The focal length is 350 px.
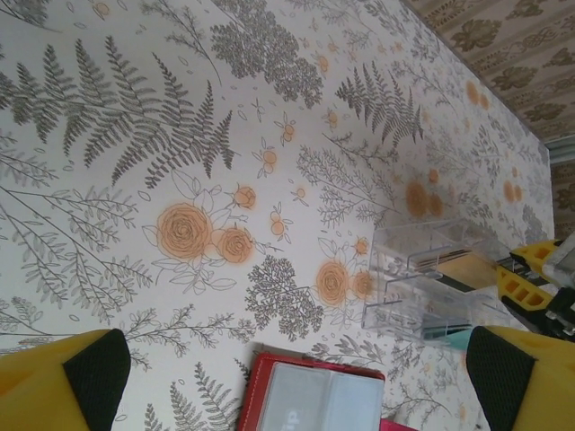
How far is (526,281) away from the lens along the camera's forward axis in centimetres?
27.8

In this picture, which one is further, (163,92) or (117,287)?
(163,92)

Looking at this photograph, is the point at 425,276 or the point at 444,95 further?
the point at 444,95

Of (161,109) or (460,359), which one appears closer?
(161,109)

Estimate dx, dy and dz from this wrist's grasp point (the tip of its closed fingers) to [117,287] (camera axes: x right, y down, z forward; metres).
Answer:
(-0.110, 0.010, 0.124)

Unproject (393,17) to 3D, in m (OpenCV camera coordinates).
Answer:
(0.133, -0.258, 0.451)

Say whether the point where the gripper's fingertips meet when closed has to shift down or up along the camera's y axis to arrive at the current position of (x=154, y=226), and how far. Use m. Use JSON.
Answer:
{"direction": "up", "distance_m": 0.027}

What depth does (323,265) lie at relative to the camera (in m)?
0.32

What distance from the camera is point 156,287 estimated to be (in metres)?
0.23

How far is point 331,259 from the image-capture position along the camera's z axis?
0.33 m

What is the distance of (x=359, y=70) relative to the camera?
0.39m

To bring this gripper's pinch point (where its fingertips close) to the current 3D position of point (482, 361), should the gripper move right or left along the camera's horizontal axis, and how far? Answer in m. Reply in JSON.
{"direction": "right", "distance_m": 0.046}

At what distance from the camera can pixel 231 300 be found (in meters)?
0.26

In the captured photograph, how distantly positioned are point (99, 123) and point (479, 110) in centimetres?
56.8

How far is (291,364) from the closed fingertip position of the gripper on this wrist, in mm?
202

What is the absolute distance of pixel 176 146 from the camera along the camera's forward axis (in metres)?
0.25

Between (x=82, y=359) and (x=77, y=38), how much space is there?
226 millimetres

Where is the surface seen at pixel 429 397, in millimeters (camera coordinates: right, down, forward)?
(157, 205, 392)

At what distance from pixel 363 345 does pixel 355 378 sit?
3.4 centimetres

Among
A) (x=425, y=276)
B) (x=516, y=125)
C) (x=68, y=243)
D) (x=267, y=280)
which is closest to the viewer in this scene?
(x=68, y=243)

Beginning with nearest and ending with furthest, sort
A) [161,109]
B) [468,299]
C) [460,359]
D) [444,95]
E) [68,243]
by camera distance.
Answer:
[68,243], [161,109], [468,299], [460,359], [444,95]

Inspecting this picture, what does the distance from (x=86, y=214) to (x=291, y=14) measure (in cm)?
26.5

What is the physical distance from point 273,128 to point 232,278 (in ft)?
0.44

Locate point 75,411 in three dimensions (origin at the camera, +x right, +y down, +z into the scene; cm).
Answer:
(-4.5, 4.1, 7.3)

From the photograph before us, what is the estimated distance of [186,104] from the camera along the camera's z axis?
10.30 inches

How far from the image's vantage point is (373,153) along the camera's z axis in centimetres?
38.8
